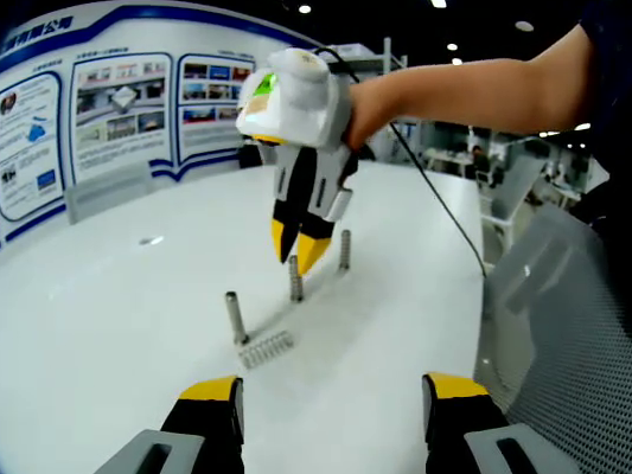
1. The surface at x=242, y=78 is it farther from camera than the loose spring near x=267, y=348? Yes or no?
Yes
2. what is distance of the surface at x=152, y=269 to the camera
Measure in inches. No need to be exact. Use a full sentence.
From the viewpoint of this photo, the surface at x=152, y=269 is 14in away.
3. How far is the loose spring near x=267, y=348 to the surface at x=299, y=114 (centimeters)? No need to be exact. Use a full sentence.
The vector from the loose spring near x=267, y=348 to the surface at x=299, y=114 has a length of 20cm.
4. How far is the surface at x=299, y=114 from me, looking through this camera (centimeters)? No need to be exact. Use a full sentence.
Seen from the camera, the surface at x=299, y=114 lies at a depth of 16cm.
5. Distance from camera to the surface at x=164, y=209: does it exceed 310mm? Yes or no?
Yes
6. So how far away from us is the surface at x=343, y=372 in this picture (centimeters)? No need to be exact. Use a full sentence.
The estimated depth of the surface at x=343, y=372 from the camera is 20cm.
